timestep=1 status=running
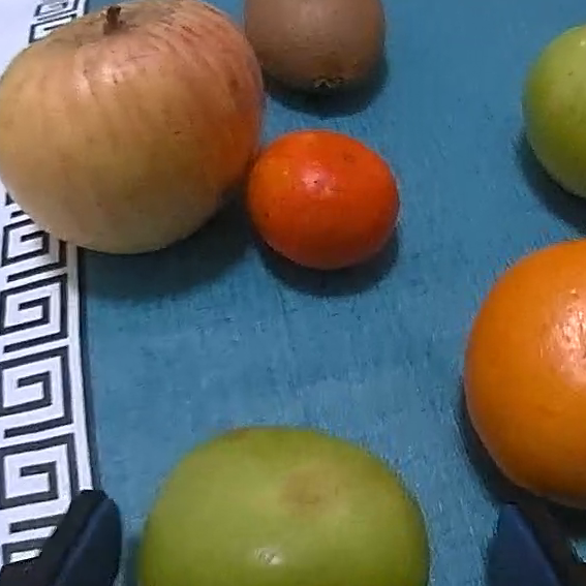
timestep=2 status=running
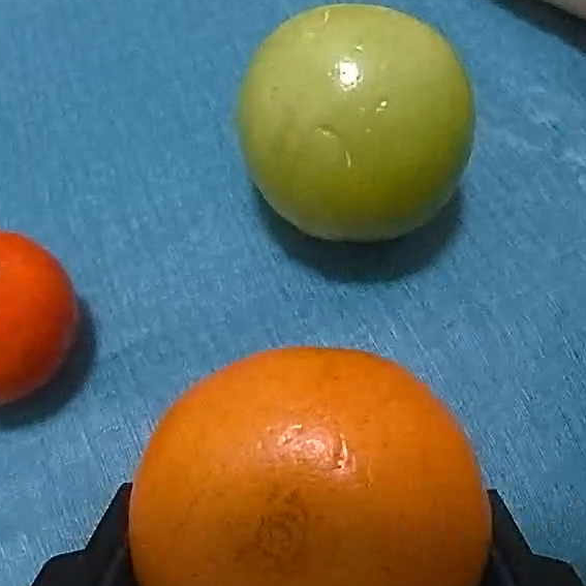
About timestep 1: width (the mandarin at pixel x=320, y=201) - 3.9 centimeters
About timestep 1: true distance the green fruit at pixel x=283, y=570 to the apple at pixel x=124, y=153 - 9.4 centimeters
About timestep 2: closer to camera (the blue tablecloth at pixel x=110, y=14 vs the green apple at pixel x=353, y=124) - The green apple
